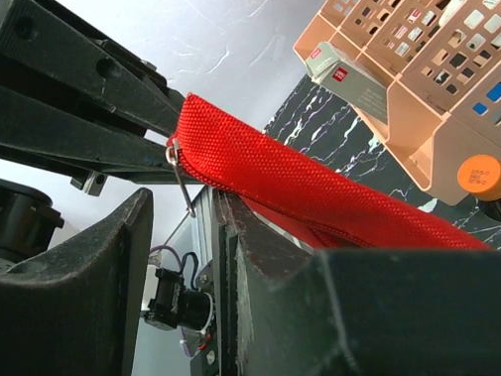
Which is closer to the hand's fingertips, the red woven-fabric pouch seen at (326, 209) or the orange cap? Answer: the red woven-fabric pouch
